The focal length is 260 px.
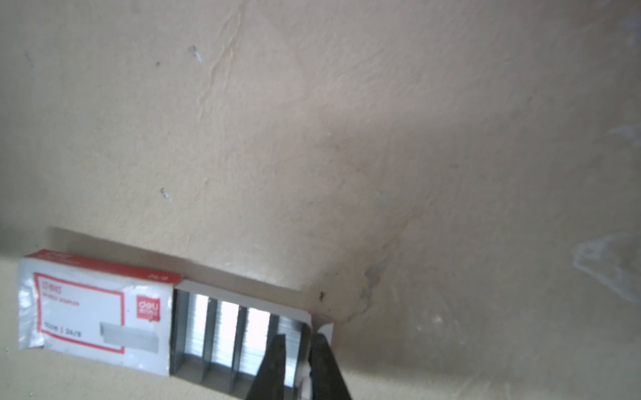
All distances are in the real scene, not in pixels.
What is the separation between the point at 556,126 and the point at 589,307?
0.059 m

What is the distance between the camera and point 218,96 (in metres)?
0.098

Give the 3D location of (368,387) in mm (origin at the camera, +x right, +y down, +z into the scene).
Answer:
(19, 72, 108)

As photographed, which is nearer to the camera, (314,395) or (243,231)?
(314,395)

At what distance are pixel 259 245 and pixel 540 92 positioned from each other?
0.107 metres

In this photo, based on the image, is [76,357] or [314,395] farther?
[76,357]

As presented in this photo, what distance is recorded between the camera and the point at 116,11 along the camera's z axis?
0.097 metres

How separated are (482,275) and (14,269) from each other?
0.691 ft

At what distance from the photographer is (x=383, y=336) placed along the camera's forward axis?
105 mm

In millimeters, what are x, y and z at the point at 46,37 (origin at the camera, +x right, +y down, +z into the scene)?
(-114, -64, 101)

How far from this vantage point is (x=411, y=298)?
0.102 meters

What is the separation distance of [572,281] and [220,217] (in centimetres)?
12.8

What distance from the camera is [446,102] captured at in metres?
0.092

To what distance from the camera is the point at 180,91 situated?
9.9 cm

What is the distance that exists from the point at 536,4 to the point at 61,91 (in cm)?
17.7

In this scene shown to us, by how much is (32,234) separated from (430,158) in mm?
178

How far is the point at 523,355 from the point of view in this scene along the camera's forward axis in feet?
0.331

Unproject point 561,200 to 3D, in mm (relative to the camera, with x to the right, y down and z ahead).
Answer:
(79, 0, 93)

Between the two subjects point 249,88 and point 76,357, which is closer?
point 249,88

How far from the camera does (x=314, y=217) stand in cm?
10.1

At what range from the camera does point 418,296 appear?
0.333 feet
